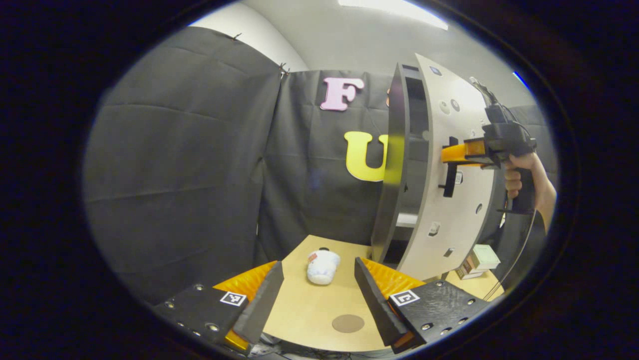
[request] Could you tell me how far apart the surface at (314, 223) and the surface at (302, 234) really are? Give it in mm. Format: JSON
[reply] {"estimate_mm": 129}
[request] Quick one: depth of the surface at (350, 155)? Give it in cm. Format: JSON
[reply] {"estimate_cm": 90.4}
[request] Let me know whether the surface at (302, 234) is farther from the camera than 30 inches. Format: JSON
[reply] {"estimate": true}
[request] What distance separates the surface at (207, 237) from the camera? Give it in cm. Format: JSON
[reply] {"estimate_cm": 64.8}
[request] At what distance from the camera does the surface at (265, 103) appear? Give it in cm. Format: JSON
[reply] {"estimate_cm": 90.8}
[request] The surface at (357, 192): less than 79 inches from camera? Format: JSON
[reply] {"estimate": true}
